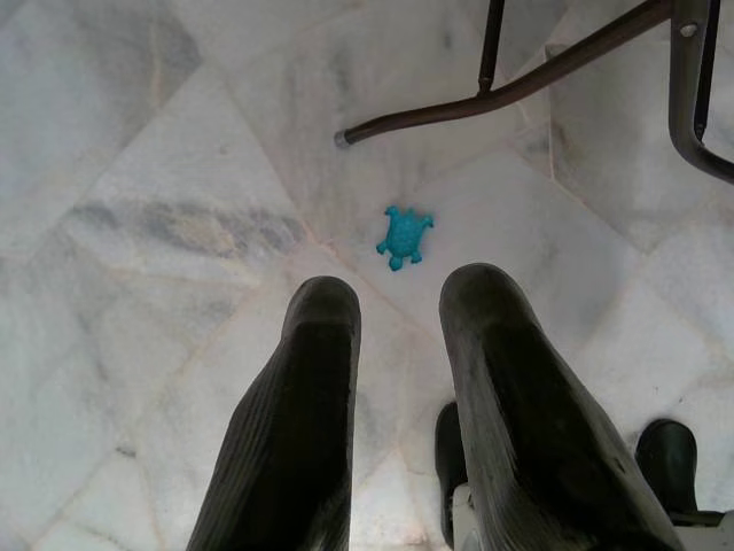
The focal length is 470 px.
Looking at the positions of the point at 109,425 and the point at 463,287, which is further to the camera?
the point at 109,425

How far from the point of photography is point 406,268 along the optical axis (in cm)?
62.9

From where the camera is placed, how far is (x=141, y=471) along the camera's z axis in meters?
0.633

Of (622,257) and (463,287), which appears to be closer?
(463,287)

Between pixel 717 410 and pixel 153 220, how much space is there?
802 mm

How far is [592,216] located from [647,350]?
0.190 m

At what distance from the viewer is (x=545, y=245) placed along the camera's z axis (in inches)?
24.57

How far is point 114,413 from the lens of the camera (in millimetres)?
645

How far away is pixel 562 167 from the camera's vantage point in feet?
2.068

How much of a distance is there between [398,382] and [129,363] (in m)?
0.379

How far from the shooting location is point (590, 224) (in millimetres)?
623

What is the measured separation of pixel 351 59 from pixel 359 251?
0.278 meters

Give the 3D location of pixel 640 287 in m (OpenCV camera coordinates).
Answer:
(0.356, 0.021, 0.613)

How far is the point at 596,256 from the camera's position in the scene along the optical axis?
24.41 inches

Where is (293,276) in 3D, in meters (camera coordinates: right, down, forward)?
(-0.108, 0.006, 0.645)

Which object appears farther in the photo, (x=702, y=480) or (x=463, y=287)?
(x=702, y=480)

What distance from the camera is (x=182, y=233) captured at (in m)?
0.668

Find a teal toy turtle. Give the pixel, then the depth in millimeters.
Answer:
[404,235], 633 millimeters
